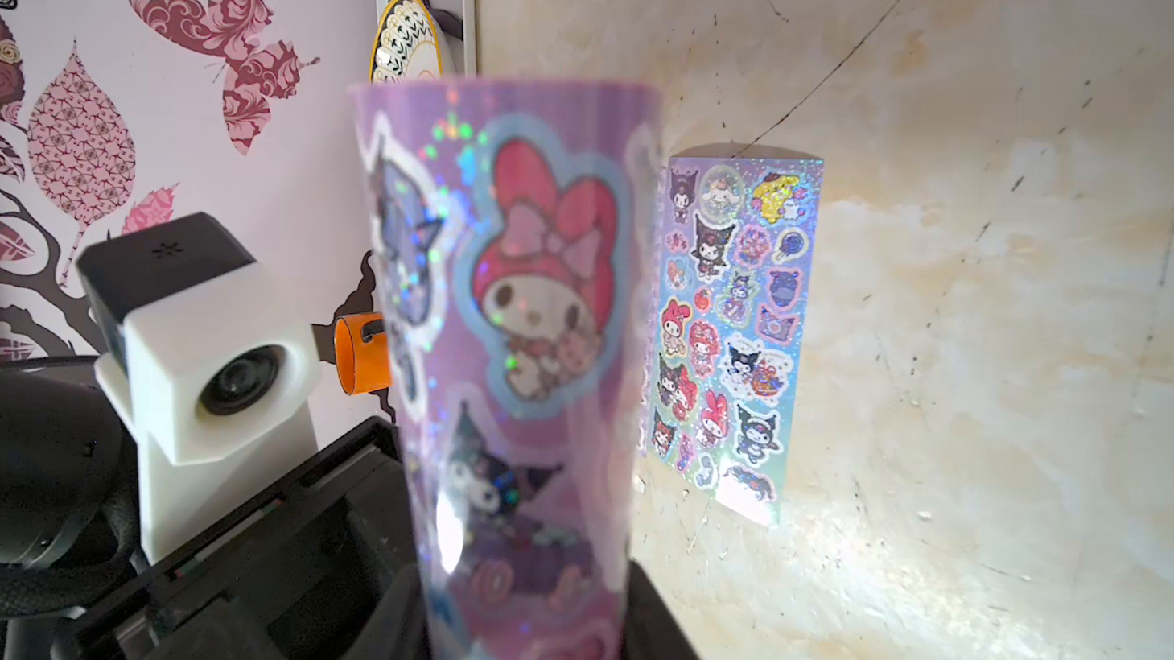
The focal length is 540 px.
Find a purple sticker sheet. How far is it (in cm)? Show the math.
Position in the image: (737, 207)
Edges: (703, 489), (743, 159)
Apparent span = sqrt((743 - 703)^2 + (489 - 159)^2) = 332 px
Physical span: about 17.0 cm
Depth = focal length * physical span / apparent span = 540 * 17.0 / 332 = 27.7 cm
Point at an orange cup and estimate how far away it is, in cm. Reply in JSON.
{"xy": [361, 331], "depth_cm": 60.2}
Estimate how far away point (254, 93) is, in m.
0.64
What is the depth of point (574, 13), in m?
0.36
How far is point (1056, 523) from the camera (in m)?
0.18
